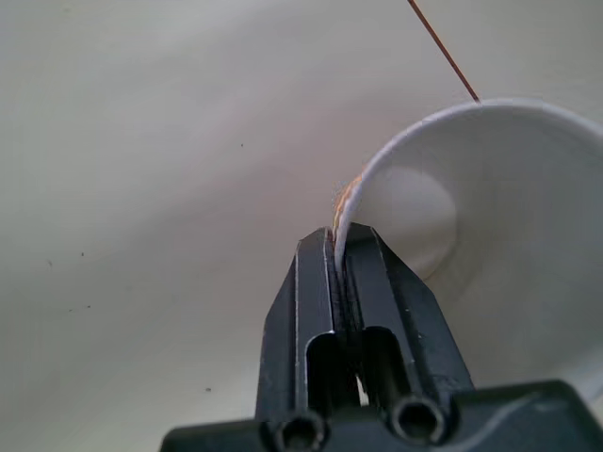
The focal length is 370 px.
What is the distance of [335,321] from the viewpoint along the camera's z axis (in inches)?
2.55

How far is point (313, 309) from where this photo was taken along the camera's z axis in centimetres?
6.6

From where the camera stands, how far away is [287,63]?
0.139m

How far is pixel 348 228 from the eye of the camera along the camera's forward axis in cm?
7.7

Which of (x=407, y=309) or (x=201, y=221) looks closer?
(x=407, y=309)

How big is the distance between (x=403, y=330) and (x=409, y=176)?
0.072 m

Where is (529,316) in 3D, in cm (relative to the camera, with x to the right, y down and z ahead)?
(6.3, 2.5, 10.0)

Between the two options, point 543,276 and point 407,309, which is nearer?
point 407,309

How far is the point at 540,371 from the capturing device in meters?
0.089

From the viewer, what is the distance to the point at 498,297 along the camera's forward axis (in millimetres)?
110

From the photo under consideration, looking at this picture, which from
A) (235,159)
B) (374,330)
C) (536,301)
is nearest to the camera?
(374,330)

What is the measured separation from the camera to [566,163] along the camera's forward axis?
79mm

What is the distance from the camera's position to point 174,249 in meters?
0.127

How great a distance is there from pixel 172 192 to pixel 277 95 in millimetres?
52

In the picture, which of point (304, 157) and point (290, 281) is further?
point (304, 157)

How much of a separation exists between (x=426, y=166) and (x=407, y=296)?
6.2 cm

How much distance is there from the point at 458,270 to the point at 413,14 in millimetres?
105

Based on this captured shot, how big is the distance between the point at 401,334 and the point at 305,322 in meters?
0.016

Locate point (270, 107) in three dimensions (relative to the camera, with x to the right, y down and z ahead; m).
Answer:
(-0.009, -0.043, 0.136)

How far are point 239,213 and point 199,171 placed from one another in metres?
0.020

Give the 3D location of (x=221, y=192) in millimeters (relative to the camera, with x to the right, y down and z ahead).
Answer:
(-26, -12, 131)

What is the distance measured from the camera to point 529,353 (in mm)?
94

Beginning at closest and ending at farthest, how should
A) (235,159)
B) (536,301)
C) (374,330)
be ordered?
1. (374,330)
2. (536,301)
3. (235,159)
